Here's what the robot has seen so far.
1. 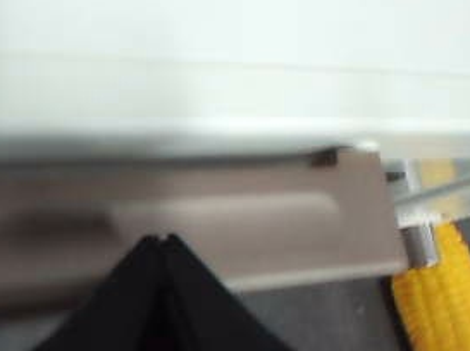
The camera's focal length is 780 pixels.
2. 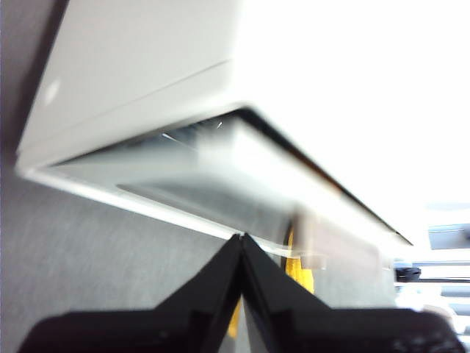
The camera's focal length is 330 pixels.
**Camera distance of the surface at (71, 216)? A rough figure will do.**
263 millimeters, roughly.

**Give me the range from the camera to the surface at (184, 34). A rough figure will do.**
Around 137 millimeters.

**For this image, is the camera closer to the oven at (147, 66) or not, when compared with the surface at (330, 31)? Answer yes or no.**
yes

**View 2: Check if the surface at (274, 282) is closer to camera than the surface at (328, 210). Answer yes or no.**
yes

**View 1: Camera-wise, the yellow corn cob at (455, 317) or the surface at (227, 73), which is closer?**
That's the surface at (227, 73).

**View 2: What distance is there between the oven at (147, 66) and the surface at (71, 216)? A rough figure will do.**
It comes to 169 millimeters.

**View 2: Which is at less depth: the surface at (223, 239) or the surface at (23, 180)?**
The closer one is the surface at (23, 180).

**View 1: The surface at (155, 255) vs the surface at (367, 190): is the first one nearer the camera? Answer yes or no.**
yes

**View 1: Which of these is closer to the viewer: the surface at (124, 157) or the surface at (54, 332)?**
The surface at (54, 332) is in front.

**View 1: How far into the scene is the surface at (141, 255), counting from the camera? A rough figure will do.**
121 millimeters.

